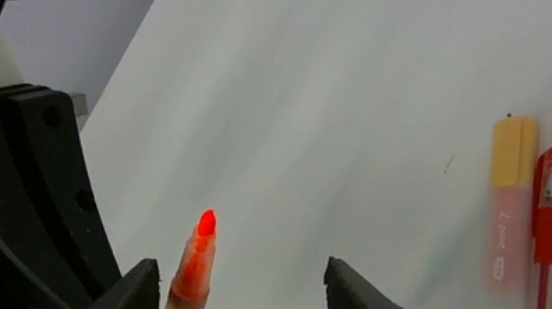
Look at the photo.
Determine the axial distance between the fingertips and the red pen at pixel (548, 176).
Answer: 4.6 inches
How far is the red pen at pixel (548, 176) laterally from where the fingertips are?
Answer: 6.5 inches to the right
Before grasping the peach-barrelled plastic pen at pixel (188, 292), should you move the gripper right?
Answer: No
